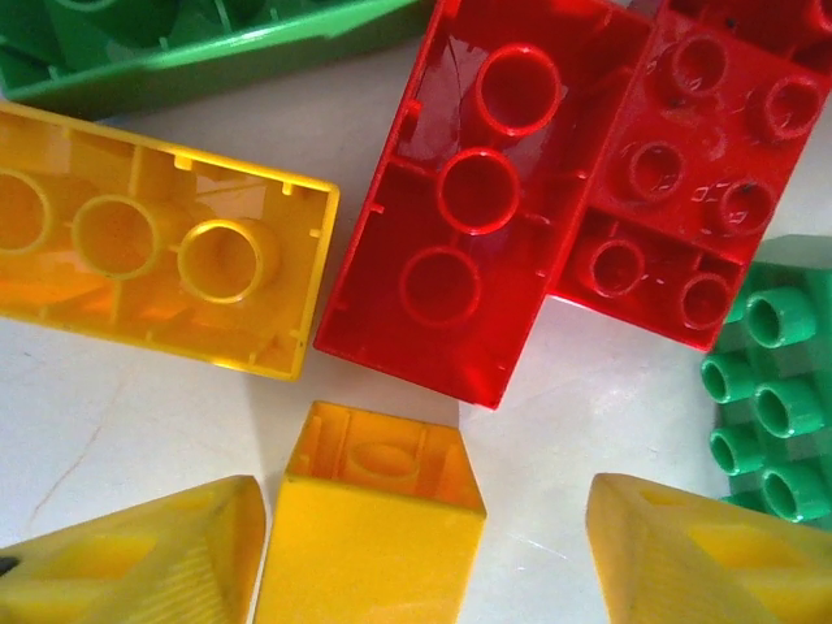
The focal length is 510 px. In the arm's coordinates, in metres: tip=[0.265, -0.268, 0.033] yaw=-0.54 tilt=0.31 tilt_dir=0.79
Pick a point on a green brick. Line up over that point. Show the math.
Green brick: pixel (767, 371)
Where the gripper would land: (425, 501)
Error right in the picture ~ 0.061 m
Error up in the picture ~ 0.023 m
Picture right, in the arm's axes = (cos(yaw), sin(yaw)) = (cos(-0.54), sin(-0.54)) = (0.858, -0.514)
Picture up, in the arm's axes = (-sin(yaw), cos(yaw)) = (0.514, 0.858)
Move = error right * picture right + error up * picture up = 0.061 * (0.858, -0.514) + 0.023 * (0.514, 0.858) = (0.064, -0.012) m
New position = tip + move = (0.265, -0.268) + (0.064, -0.012) = (0.329, -0.280) m
Length of the move = sqrt(0.064**2 + (-0.012)**2) = 0.065 m
Lined up before moving (within 0.02 m)? 0.065 >= 0.02, so no
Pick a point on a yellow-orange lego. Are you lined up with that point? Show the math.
Yellow-orange lego: pixel (380, 516)
Where the gripper would land: (425, 501)
Error right in the picture ~ -0.009 m
Error up in the picture ~ 0.007 m (measured in the arm's xy plane; from this camera angle, the point appears below the landing spot)
Picture right, in the arm's axes = (cos(yaw), sin(yaw)) = (cos(-0.54), sin(-0.54)) = (0.858, -0.514)
Picture up, in the arm's axes = (-sin(yaw), cos(yaw)) = (0.514, 0.858)
Move = error right * picture right + error up * picture up = -0.009 * (0.858, -0.514) + 0.007 * (0.514, 0.858) = (-0.004, 0.011) m
New position = tip + move = (0.265, -0.268) + (-0.004, 0.011) = (0.261, -0.257) m
Length of the move = sqrt((-0.004)**2 + 0.011**2) = 0.012 m
Lined up (within 0.02 m)? 0.012 < 0.02, so yes
